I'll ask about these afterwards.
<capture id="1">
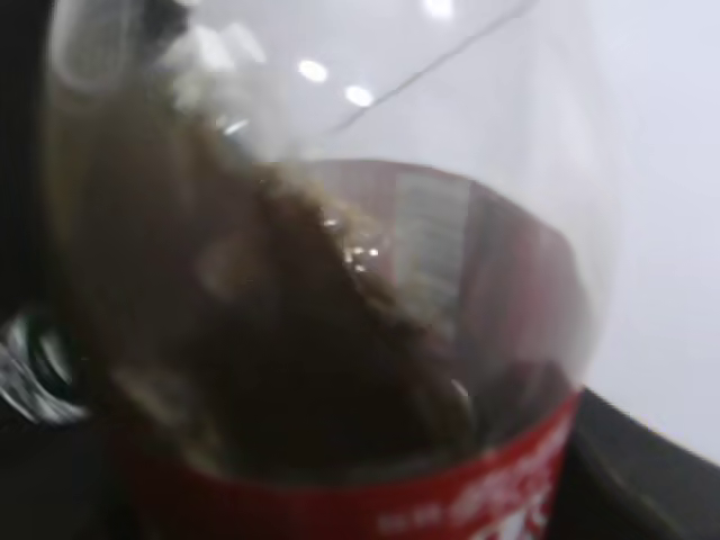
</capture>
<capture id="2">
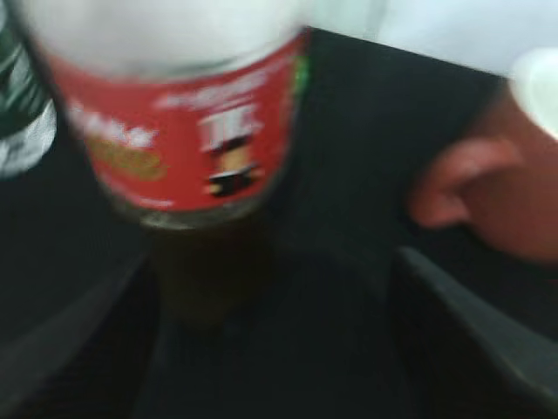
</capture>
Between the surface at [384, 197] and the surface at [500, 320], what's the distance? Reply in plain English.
The distance separating the surface at [384, 197] and the surface at [500, 320] is roughly 142 mm.
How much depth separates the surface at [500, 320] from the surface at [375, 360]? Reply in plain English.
The surface at [375, 360] sits deeper in the scene than the surface at [500, 320], by 98 mm.
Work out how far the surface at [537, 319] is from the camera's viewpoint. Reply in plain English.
The camera's distance to the surface at [537, 319] comes out to 188 mm.
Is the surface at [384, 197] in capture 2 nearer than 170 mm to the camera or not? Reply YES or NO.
NO
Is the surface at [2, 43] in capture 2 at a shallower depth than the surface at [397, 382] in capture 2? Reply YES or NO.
NO
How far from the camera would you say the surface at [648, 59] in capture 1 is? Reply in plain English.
From where the picture was taken, the surface at [648, 59] in capture 1 is about 318 mm away.
